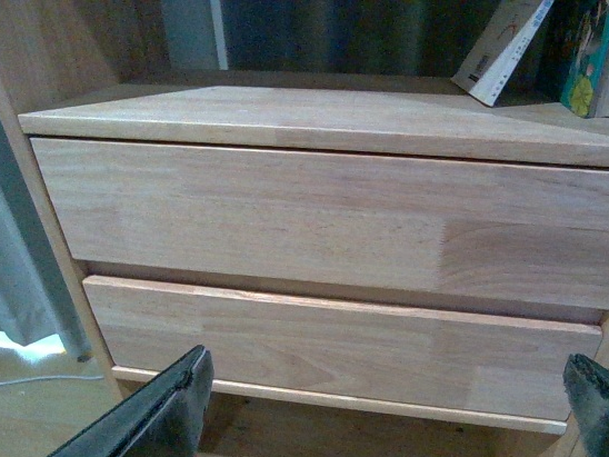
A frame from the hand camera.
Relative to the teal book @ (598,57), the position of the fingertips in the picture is lower.
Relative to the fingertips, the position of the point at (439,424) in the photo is lower.
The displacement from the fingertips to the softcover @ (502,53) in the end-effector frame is 15 cm right, 4 cm up and 42 cm forward.
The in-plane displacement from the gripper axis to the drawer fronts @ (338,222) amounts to 2 cm left and 9 cm down.
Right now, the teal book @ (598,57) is 41 cm from the gripper tips.
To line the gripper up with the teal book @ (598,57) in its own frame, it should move 21 cm right and 4 cm up.
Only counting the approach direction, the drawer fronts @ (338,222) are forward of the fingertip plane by 30 cm.
